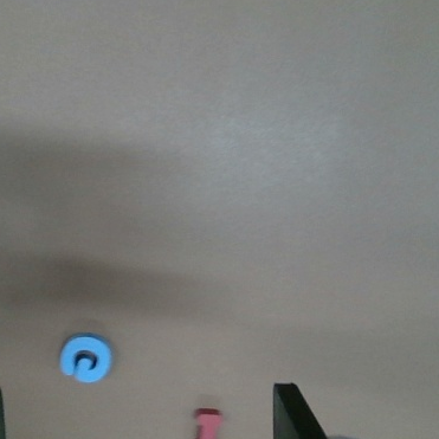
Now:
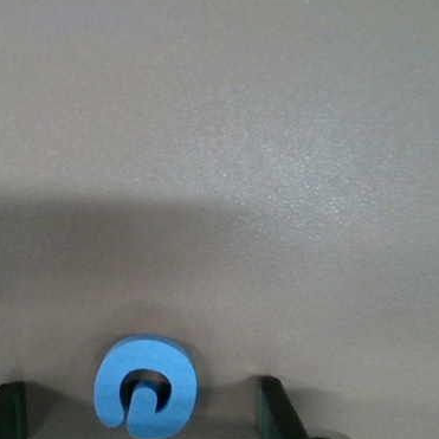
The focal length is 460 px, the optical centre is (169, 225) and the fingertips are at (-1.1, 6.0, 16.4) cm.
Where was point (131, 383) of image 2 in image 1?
[80, 355]
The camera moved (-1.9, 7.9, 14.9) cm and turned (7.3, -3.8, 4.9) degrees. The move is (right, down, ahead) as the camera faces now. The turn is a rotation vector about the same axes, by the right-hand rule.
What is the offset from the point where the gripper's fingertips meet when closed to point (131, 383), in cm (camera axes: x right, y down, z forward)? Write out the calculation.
Same point in image 1: (80, 355)
Lens distortion: small
Corrected for the turn = (80, 355) rotated by (-7.3, 3.8, -4.9) degrees = (122, 426)
Shift in y = 426 - 383 = 43 px
Pixels from centre = 426 - 225 = 201 px
Depth = (focal length * move down - pixels from centre * move ahead) / shift = (460 * 7.9 - 201 * 14.9) / 43 = (3634 - 2994.9) / 43 = 639.1 / 43 = 14.9 cm
Right of the camera = (x - centre x) * depth / focal length = (131 - 169) * 14.9 / 460 = -1.2 cm
Down from the camera = (y - centre y) * depth / focal length = (383 - 225) * 14.9 / 460 = 5.1 cm
Offset = (right, down, depth) - fingertips = (-1.2, 5.1, 14.9) - (-1.1, 6.0, 16.4) = (-0.1, -0.9, -1.5) cm
Is that point where the fingertips would close? maybe
